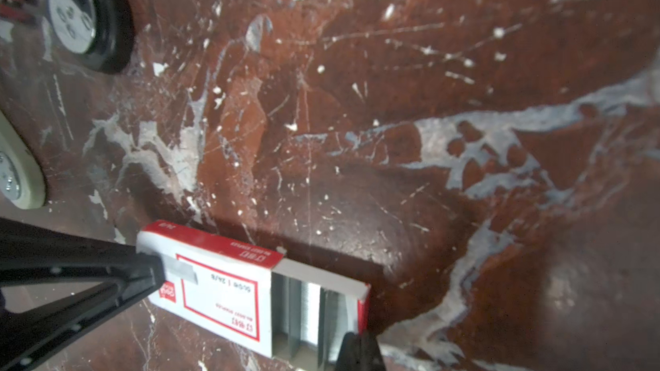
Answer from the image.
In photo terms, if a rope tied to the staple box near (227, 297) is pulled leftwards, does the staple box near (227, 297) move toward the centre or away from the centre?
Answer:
away from the centre
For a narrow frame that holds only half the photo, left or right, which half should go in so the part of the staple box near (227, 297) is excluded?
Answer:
right
